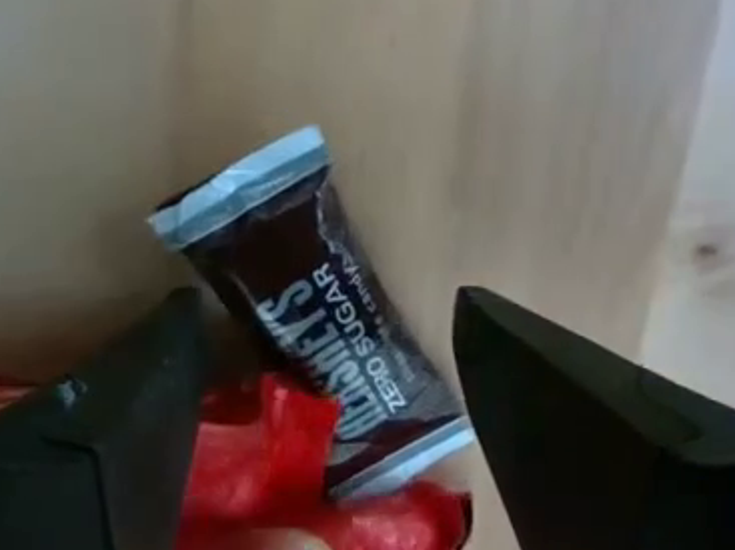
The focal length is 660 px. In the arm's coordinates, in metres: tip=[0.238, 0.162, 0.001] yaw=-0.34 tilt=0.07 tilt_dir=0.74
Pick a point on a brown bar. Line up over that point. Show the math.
Brown bar: at (293, 265)
Going straight down, the gripper lands at: (347, 322)
Error right in the picture ≈ -0.010 m
Error up in the picture ≈ 0.010 m
Picture right, in the arm's axes = (cos(yaw), sin(yaw)) = (cos(-0.34), sin(-0.34)) = (0.943, -0.333)
Picture up, in the arm's axes = (-sin(yaw), cos(yaw)) = (0.333, 0.943)
Move = error right × picture right + error up × picture up = -0.010 × (0.943, -0.333) + 0.010 × (0.333, 0.943) = (-0.006, 0.013) m
Target = tip + move = (0.238, 0.162) + (-0.006, 0.013) = (0.232, 0.175) m
Distance to move = √((-0.006)² + 0.013²) = 0.014 m
Lined up before moving (within 0.02 m)? 0.014 < 0.02, so yes
